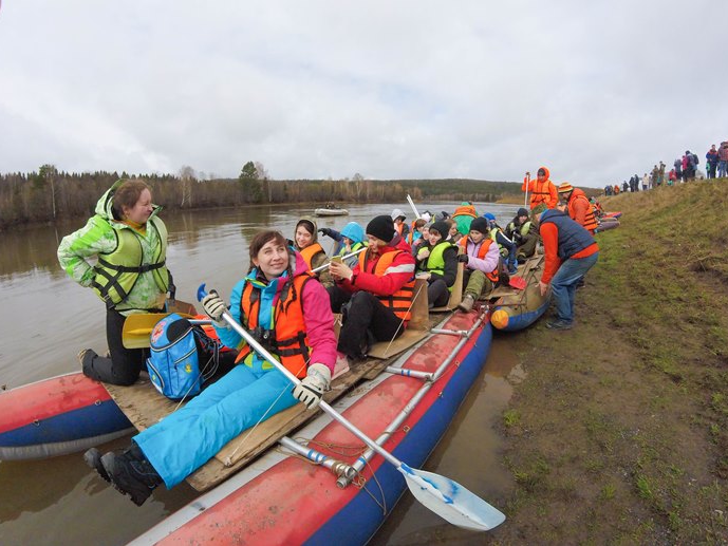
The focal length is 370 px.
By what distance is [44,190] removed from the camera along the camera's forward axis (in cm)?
3466

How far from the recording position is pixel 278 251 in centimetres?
297

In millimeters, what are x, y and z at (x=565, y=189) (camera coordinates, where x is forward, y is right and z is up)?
(7467, 4080, 1687)

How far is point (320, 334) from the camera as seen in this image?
2.89 metres

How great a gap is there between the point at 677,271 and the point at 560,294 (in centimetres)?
291

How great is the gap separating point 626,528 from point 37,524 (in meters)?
4.58

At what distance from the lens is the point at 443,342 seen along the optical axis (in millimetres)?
4554

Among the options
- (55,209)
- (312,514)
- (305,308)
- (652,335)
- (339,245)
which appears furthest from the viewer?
(55,209)

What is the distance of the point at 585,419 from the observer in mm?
3867

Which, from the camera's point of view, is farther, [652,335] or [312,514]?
[652,335]

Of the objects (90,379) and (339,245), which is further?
(339,245)

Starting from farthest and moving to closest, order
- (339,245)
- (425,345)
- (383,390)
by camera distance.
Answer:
(339,245) > (425,345) > (383,390)

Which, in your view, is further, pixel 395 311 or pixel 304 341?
pixel 395 311

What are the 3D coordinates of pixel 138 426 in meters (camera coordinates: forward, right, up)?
(3.01, -1.82, -1.24)

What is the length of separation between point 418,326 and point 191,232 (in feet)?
79.9

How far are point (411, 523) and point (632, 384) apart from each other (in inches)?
125

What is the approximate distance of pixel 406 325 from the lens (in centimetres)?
479

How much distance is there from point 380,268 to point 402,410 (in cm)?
170

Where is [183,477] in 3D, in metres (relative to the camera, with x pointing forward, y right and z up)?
(2.45, -1.19, -1.36)

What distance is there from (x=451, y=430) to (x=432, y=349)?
900 mm

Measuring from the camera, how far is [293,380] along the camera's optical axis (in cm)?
277

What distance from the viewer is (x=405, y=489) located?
316 cm

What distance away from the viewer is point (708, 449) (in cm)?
321
